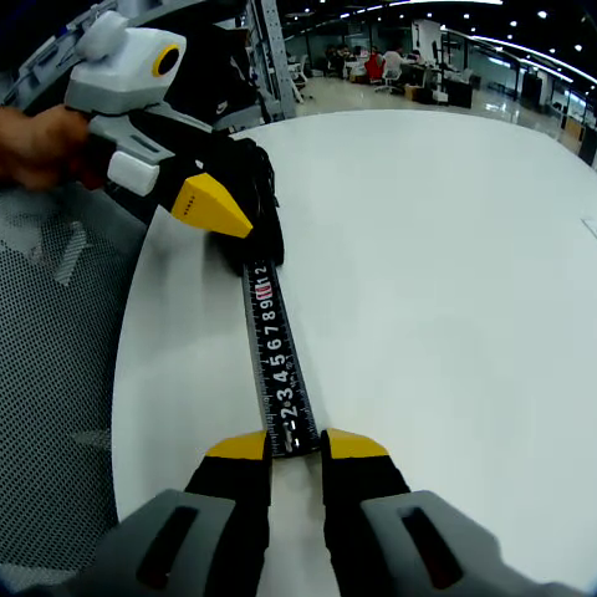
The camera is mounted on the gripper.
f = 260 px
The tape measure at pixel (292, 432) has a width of 2.3 centimetres.
